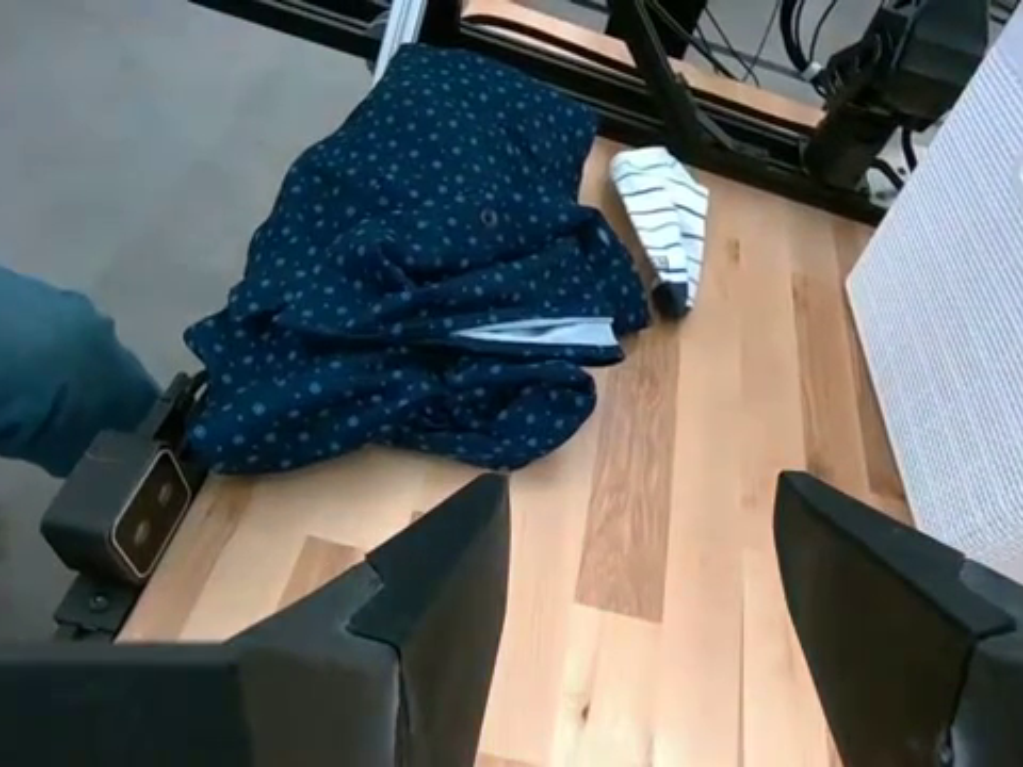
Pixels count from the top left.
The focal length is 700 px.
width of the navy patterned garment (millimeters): 215
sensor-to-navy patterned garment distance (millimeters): 363
